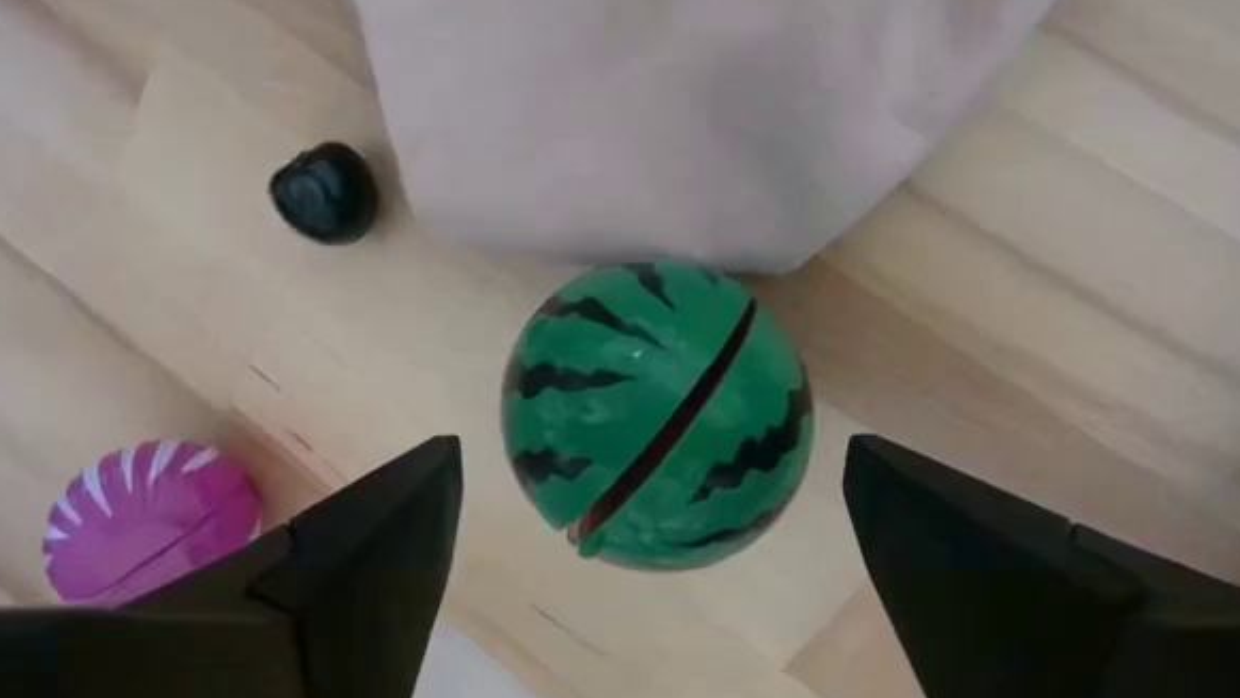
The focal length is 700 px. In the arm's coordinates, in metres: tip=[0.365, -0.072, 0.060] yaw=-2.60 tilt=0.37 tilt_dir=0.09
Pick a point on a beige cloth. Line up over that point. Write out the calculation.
Beige cloth: at (654, 105)
Going straight down, the gripper lands at: (682, 438)
Gap right in the picture ≈ -0.015 m
Gap up in the picture ≈ 0.059 m
Picture right, in the arm's axes = (cos(yaw), sin(yaw)) = (cos(-2.60), sin(-2.60)) = (-0.857, -0.516)
Picture up, in the arm's axes = (-sin(yaw), cos(yaw)) = (0.516, -0.857)
Move = gap right * picture right + gap up * picture up = -0.015 * (-0.857, -0.516) + 0.059 * (0.516, -0.857) = (0.043, -0.043) m
Goal = tip + move = (0.365, -0.072) + (0.043, -0.043) = (0.408, -0.115) m
Distance to move = sqrt(0.043^2 + (-0.043)^2) = 0.061 m
Lined up already (within 0.02 m)? 0.061 >= 0.02, so no
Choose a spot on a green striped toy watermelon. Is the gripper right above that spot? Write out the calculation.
Green striped toy watermelon: at (658, 395)
Going straight down, the gripper lands at: (682, 438)
Gap right in the picture ≈ -0.005 m
Gap up in the picture ≈ 0.007 m
Picture right, in the arm's axes = (cos(yaw), sin(yaw)) = (cos(-2.60), sin(-2.60)) = (-0.857, -0.516)
Picture up, in the arm's axes = (-sin(yaw), cos(yaw)) = (0.516, -0.857)
Move = gap right * picture right + gap up * picture up = -0.005 * (-0.857, -0.516) + 0.007 * (0.516, -0.857) = (0.008, -0.003) m
Goal = tip + move = (0.365, -0.072) + (0.008, -0.003) = (0.373, -0.075) m
Distance to move = sqrt(0.008^2 + (-0.003)^2) = 0.009 m
Lined up (within 0.02 m)? 0.009 < 0.02, so yes
